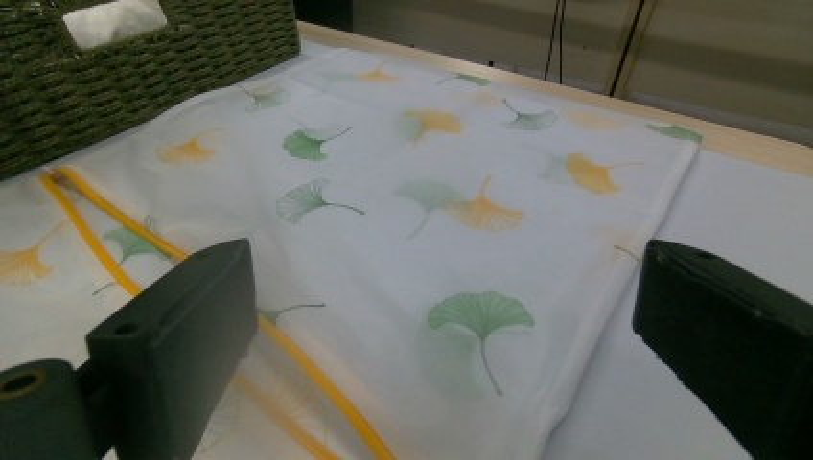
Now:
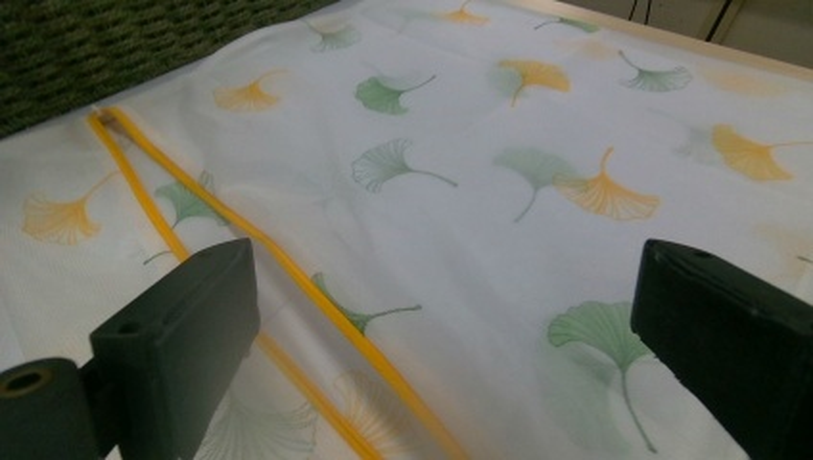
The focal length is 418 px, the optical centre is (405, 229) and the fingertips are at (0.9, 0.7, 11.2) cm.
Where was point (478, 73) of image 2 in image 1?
[387, 123]
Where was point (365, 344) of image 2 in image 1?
[275, 332]
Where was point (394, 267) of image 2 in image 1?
[305, 276]
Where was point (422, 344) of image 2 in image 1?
[324, 331]
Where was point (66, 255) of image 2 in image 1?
[21, 293]
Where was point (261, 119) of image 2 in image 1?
[199, 170]
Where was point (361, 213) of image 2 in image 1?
[282, 240]
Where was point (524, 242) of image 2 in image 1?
[415, 253]
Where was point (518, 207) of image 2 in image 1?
[412, 227]
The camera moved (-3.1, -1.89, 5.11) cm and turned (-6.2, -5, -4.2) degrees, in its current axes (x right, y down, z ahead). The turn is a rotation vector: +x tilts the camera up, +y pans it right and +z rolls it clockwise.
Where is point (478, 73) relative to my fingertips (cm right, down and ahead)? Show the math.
Same point in image 1: (387, 123)
Lens distortion: small
With the camera's turn undone = (387, 123) rotated by (6.2, 5, 4.2) degrees = (433, 73)
Disparity in x = 433 - 478 = -45 px
Pixels from centre = 433 - 405 = 28 px
Depth = (focal length · move right - pixels from centre · move ahead) / disparity = (418 · (-3.1) - 28 · 5.11) / (-45) = (-1295.8 - 143.08) / (-45) = -1438.88 / (-45) = 32.0 cm
Right of the camera = (x - centre x) · depth / focal length = (478 - 405) · 32.0 / 418 = 5.6 cm
Down from the camera = (y - centre y) · depth / focal length = (73 - 229) · 32.0 / 418 = -11.9 cm
Offset = (right, down, depth) - fingertips = (5.6, -11.9, 32.0) - (0.9, 0.7, 11.2) = (4.7, -12.6, 20.8) cm
Is that point where the fingertips would close? no
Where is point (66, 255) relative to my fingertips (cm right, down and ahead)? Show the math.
Same point in image 1: (21, 293)
Lens distortion: small
With the camera's turn undone = (21, 293) rotated by (6.2, 5, 4.2) degrees = (84, 220)
Disparity in y = 220 - 255 = -35 px
Pixels from centre = 220 - 229 = -9 px
Depth = (focal length · move down - pixels from centre · move ahead) / disparity = (418 · (-1.89) - (-9) · 5.11) / (-35) = (-790.02 - (-45.99)) / (-35) = -744.03 / (-35) = 21.3 cm
Right of the camera ≈ -17.5 cm
Down from the camera ≈ 1.4 cm
Offset = (right, down, depth) - fingertips = (-17.5, 1.4, 21.3) - (0.9, 0.7, 11.2) = (-18.4, 0.7, 10.1) cm
Is that point where the fingertips would close? no
